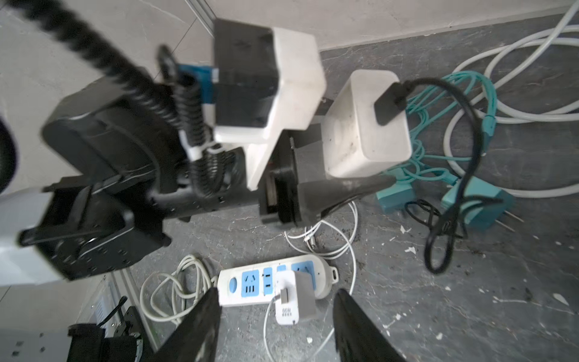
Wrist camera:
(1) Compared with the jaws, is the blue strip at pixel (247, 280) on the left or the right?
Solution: left
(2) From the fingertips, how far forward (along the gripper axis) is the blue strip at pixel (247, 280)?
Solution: roughly 15.6 centimetres
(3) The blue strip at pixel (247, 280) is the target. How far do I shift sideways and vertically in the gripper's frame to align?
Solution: 4.3 centimetres to the left, 18.5 centimetres down
